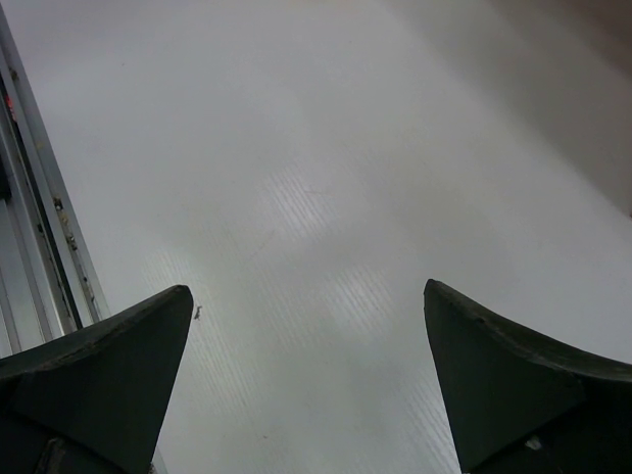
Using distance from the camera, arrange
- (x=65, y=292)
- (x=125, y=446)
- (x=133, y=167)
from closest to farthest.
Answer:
1. (x=125, y=446)
2. (x=65, y=292)
3. (x=133, y=167)

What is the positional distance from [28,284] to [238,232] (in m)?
0.206

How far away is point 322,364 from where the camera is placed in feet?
1.043

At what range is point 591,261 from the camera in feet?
1.047

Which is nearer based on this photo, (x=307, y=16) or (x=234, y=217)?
(x=234, y=217)

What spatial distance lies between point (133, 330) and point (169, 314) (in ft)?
0.080

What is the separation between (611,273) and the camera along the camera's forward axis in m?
0.314

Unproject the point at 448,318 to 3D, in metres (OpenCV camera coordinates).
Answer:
(0.040, 0.024, 0.120)

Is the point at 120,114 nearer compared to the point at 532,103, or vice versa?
the point at 532,103

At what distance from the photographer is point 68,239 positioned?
39.2cm

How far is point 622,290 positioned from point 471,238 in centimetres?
11.9

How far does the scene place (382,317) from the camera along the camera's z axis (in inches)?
12.80

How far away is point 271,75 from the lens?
431 millimetres

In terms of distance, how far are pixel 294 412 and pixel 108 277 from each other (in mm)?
209

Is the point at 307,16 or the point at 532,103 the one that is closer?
the point at 532,103

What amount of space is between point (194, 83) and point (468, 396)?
1.418 feet

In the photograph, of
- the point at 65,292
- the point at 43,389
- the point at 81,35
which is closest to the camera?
the point at 43,389

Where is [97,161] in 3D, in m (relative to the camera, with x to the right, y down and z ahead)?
(-0.227, -0.078, 0.420)

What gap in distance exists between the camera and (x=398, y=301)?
32.7 centimetres

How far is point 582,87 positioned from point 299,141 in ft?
0.900

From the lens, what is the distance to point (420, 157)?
373mm

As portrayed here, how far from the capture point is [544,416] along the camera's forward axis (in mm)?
69

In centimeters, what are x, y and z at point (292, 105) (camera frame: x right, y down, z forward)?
(-2.4, -13.4, 41.3)
